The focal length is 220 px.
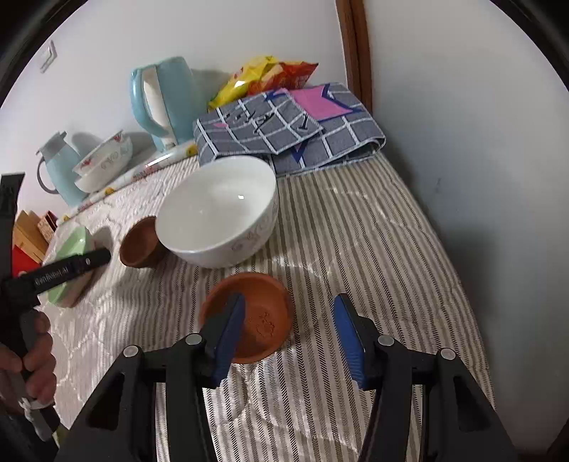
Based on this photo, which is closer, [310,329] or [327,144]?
[310,329]

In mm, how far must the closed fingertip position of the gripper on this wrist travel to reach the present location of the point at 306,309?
52

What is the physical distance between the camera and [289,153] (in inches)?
11.11

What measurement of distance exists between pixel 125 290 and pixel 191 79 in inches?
16.10

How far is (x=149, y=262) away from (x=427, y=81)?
0.479 meters

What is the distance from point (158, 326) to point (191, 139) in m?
0.333

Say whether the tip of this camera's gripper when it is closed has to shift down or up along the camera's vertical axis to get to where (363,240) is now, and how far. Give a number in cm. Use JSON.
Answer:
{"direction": "up", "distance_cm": 3.9}

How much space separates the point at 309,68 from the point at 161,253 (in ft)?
1.311

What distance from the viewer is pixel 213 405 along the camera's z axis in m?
0.136

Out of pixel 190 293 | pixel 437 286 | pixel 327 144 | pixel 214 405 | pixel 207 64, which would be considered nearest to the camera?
pixel 214 405

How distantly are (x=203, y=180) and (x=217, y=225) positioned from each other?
0.182 ft

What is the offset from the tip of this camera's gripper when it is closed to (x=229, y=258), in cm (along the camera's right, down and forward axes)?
(-5.0, -2.4, 4.4)

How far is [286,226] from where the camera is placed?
0.229 metres

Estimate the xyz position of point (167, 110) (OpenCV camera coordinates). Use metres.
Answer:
(-0.236, -0.255, 0.317)

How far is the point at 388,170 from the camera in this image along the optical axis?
260mm

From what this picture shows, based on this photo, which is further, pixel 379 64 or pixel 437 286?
pixel 379 64

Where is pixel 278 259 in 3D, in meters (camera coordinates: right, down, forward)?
(-0.011, 0.016, 0.209)

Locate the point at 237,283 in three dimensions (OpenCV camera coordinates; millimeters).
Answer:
(-42, 33, 169)

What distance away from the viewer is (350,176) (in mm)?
260

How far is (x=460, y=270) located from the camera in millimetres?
297

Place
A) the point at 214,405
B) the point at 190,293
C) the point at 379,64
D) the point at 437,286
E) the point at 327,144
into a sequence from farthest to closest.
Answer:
the point at 379,64 → the point at 327,144 → the point at 190,293 → the point at 437,286 → the point at 214,405

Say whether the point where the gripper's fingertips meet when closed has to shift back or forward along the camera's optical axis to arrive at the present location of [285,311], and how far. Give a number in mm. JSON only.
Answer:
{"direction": "forward", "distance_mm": 22}

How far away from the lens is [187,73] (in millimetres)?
306

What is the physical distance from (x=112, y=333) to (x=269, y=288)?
21.4 cm

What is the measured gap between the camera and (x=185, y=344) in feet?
0.227

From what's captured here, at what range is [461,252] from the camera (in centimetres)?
28.8
